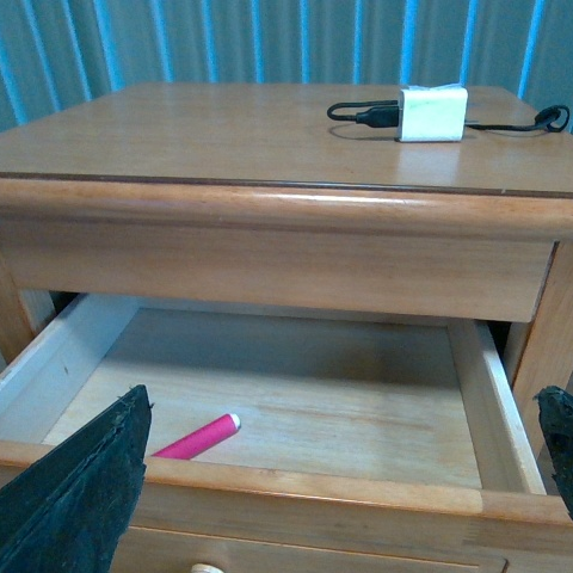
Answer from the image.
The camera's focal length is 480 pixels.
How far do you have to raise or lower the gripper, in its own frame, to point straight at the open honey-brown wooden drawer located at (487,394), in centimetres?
The gripper's vertical error to the open honey-brown wooden drawer located at (487,394), expressed in its own frame, is 16.4 cm down.

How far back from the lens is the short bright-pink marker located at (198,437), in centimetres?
It's 37.4 cm away.

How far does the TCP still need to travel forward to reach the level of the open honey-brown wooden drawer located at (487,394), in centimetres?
18.3 cm from the fingertips.

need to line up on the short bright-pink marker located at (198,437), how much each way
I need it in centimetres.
The offset is 8.7 cm left and 21.7 cm down.

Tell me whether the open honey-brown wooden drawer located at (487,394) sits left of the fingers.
Nope

